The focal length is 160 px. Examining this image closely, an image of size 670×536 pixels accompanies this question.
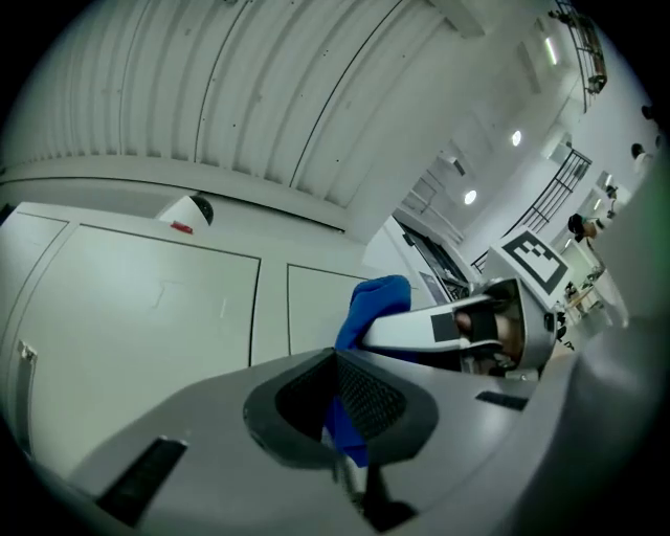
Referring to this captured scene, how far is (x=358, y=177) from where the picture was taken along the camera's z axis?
3.677 feet

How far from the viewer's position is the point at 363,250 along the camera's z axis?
4.115 feet

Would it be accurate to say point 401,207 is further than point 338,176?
Yes

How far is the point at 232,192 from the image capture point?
2.889ft

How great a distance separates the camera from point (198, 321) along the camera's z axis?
0.324 ft

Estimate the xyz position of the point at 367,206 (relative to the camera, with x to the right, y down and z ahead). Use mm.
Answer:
(260, -480, 1127)

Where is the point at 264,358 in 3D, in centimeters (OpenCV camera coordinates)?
(-5.4, 6.9, 10.8)

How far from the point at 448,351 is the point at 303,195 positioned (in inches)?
49.96

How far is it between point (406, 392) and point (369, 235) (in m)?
1.283

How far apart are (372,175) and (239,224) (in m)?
0.968

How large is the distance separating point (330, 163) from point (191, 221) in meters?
1.129

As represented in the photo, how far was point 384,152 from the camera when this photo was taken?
926 mm

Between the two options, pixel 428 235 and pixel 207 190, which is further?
pixel 428 235

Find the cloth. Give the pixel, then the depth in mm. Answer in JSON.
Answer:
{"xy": [376, 305], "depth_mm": 123}

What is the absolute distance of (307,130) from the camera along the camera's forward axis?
2.716 ft

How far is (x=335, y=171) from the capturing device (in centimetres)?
107.5

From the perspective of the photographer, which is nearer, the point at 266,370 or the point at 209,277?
the point at 266,370

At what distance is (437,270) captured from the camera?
8.942 ft
